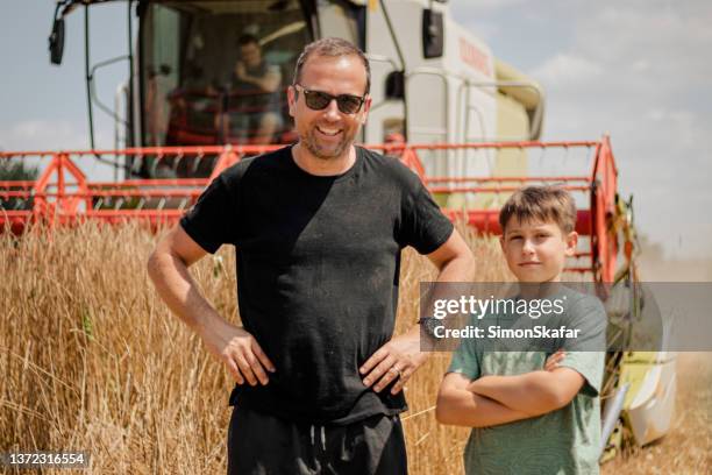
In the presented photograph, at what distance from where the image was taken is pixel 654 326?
5633 millimetres

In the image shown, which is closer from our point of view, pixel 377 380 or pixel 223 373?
pixel 377 380

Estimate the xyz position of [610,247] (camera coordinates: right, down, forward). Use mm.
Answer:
(1578, 61, 5969)

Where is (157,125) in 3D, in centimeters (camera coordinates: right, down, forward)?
(-174, -99, 845)

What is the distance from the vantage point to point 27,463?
393 cm

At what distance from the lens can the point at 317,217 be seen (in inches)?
92.4

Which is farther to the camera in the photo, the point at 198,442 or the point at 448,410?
the point at 198,442

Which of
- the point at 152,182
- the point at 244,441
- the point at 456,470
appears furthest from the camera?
the point at 152,182

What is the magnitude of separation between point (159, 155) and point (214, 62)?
47.2 inches

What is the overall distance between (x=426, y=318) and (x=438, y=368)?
2.06 m

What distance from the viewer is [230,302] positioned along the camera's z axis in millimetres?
4285

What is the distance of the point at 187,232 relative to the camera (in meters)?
2.47

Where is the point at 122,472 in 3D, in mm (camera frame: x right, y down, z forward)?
(-867, 872, 3576)

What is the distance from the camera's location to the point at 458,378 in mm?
2439

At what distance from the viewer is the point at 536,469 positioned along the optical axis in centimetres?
232

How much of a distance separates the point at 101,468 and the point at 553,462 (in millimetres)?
1958

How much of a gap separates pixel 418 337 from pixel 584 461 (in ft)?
1.67

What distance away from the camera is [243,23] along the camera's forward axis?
812cm

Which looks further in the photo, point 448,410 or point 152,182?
point 152,182

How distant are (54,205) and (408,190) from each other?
16.2 feet

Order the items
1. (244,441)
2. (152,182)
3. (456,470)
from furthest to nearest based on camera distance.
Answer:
(152,182), (456,470), (244,441)

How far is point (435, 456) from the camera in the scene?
4250mm

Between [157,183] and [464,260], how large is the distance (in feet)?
17.3
